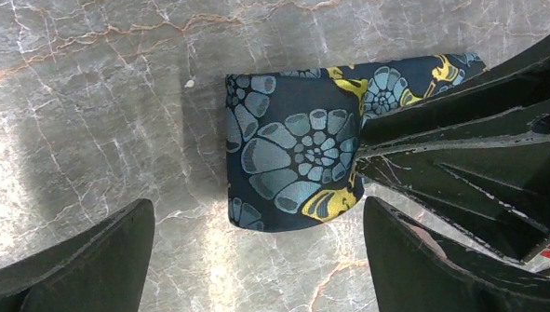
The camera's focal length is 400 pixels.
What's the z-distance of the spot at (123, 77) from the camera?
0.183 m, roughly.
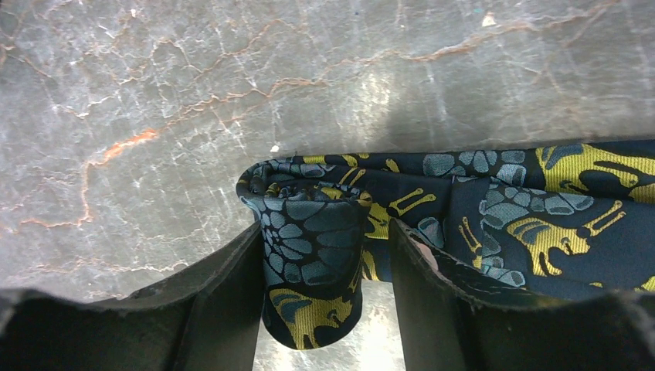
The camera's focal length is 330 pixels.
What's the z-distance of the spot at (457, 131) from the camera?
0.135 m, roughly.
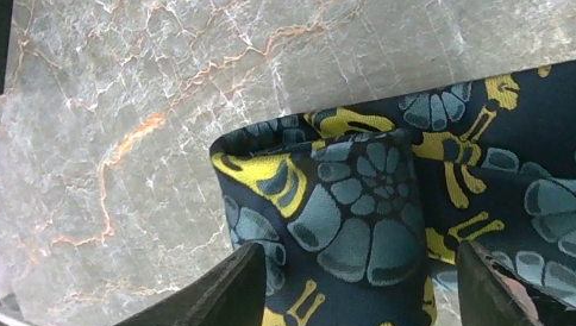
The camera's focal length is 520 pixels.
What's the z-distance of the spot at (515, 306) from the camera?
0.089 m, roughly.
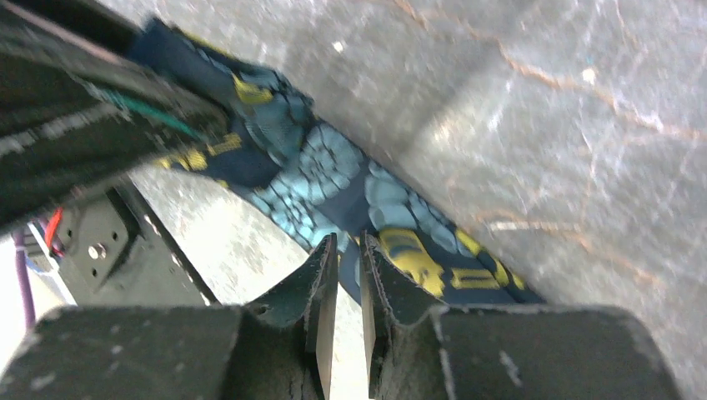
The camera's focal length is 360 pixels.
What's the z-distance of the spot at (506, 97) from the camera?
0.142 m, roughly.
